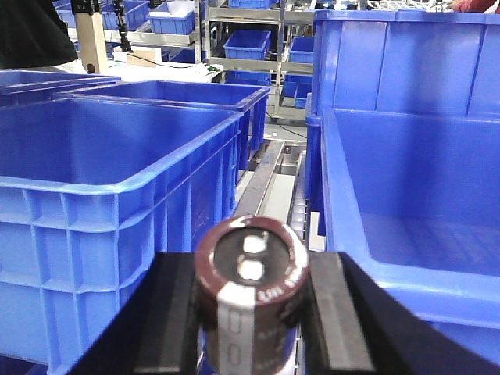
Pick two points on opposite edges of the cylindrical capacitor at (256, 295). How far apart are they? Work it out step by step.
Physical size ≈ 2.4 cm
Edges: (199, 295), (302, 295)
Apparent size = 302 − 199 = 103 px
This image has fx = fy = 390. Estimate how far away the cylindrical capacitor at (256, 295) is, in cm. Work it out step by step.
Distance = focal length × physical size / apparent size = 390 × 2.4 / 103 = 9.1 cm
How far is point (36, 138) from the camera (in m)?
0.602
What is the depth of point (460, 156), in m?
0.587
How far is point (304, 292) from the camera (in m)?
0.094
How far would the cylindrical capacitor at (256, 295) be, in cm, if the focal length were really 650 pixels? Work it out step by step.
Distance = focal length × physical size / apparent size = 650 × 2.4 / 103 = 15.1 cm
